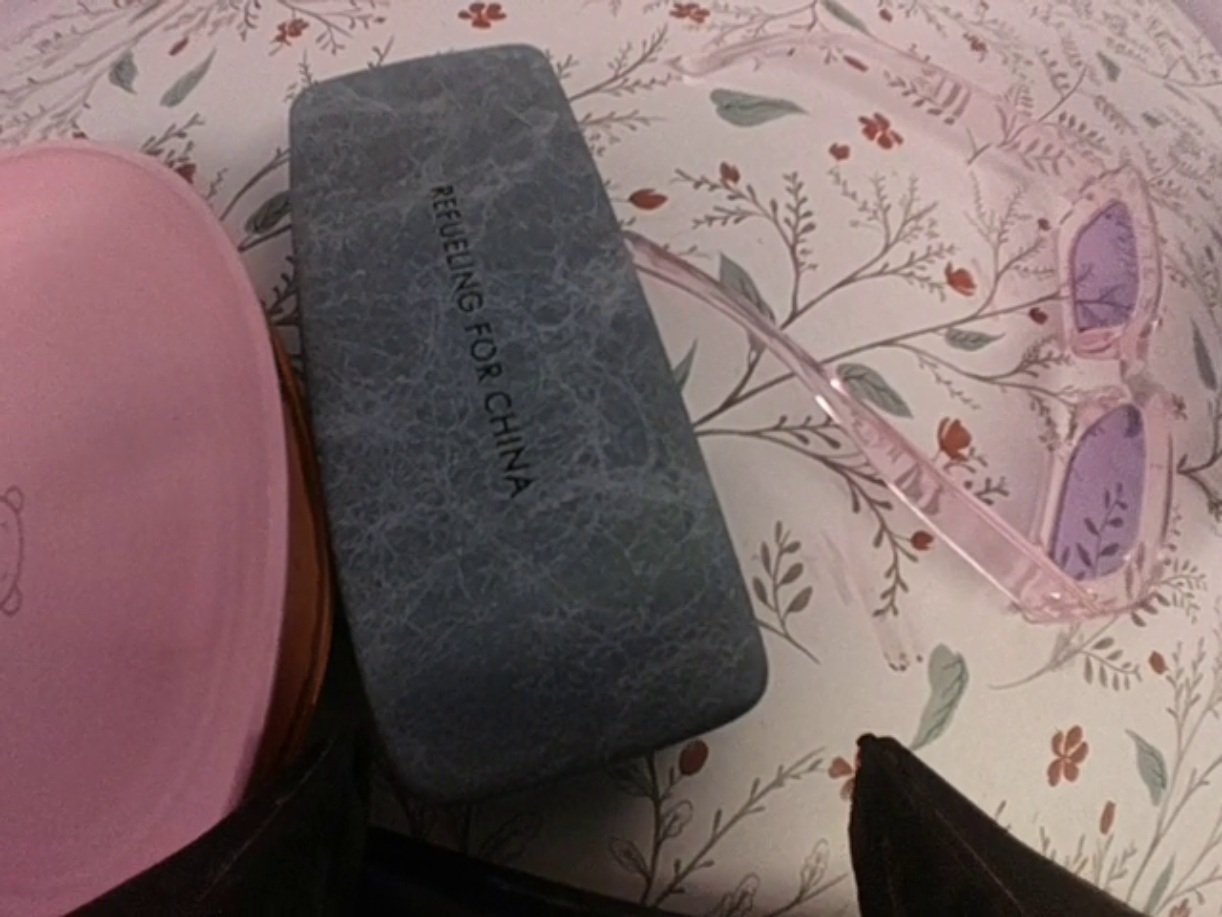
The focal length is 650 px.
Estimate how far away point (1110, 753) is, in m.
0.13
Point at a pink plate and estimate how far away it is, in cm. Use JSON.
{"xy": [142, 425], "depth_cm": 11.5}
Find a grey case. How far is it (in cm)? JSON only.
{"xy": [548, 606], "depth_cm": 10.0}
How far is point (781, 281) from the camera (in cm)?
16.4
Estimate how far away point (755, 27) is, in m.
0.20
